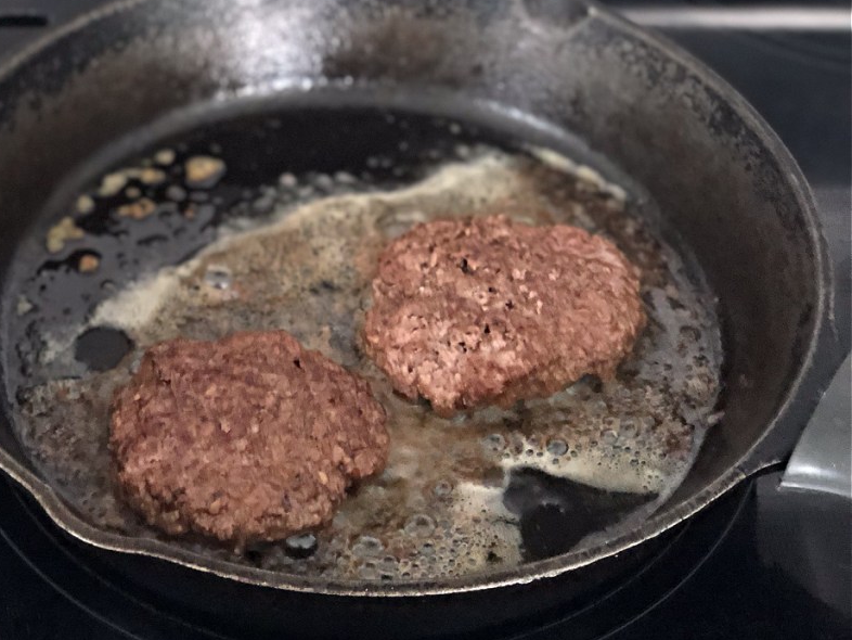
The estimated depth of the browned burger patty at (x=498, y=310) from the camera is 48 cm.
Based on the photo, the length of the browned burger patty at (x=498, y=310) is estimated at 9 cm.
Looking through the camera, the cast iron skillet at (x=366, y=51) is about 58 cm away.
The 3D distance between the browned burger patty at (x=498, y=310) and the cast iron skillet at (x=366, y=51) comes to 14 cm.
